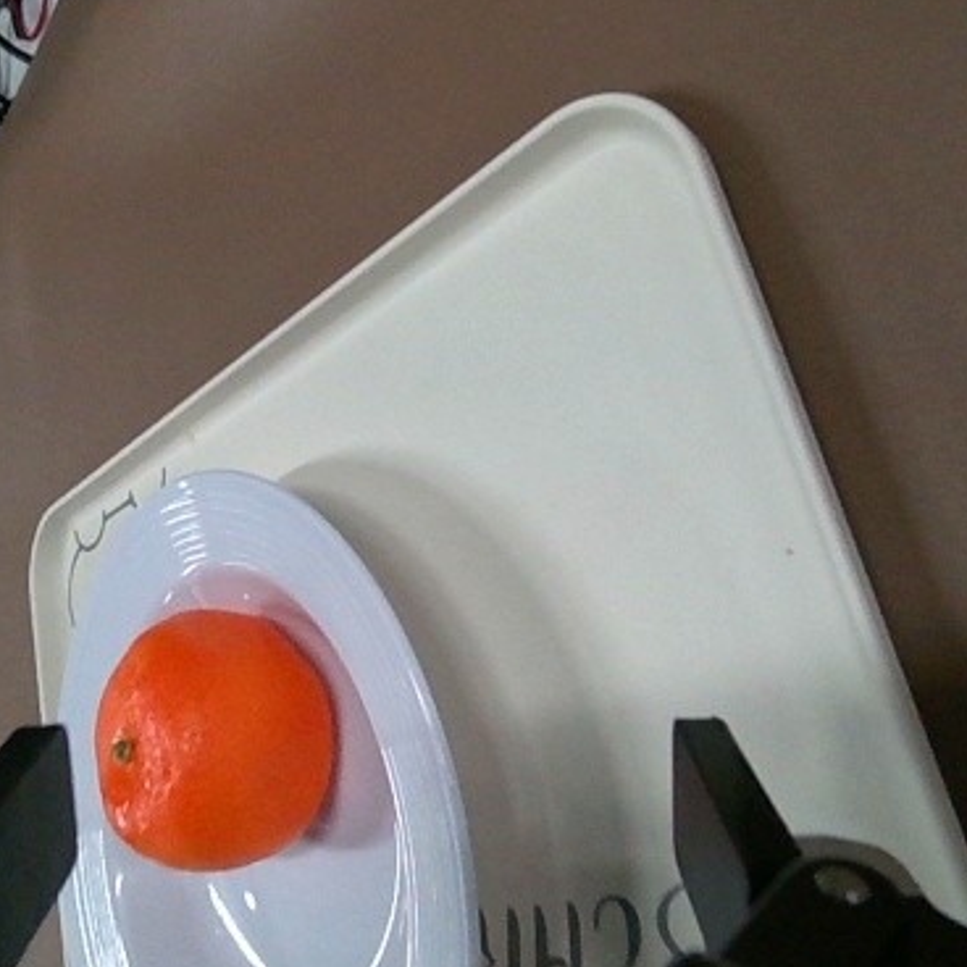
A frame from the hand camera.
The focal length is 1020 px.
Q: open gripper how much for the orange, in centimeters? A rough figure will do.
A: about 7 cm
